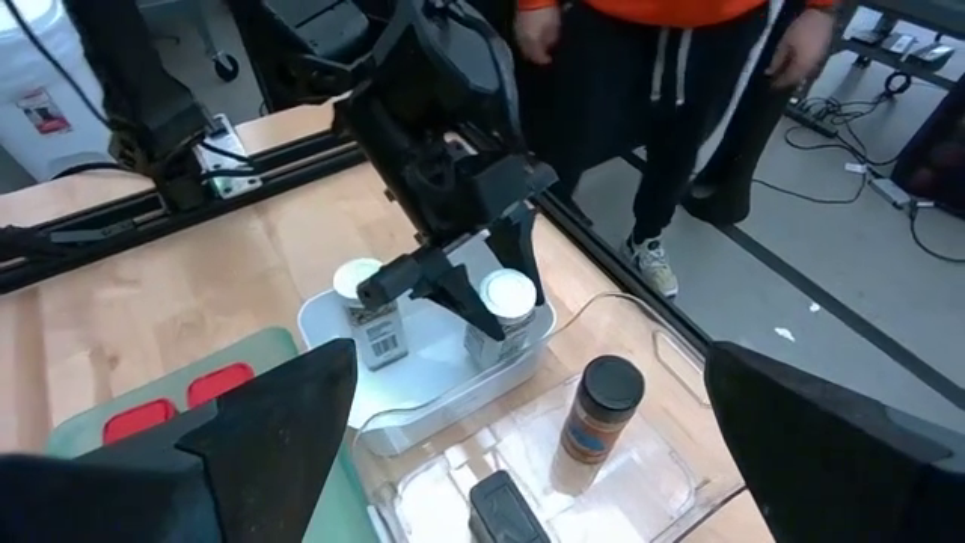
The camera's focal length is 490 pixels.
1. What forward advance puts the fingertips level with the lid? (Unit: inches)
About 11 in.
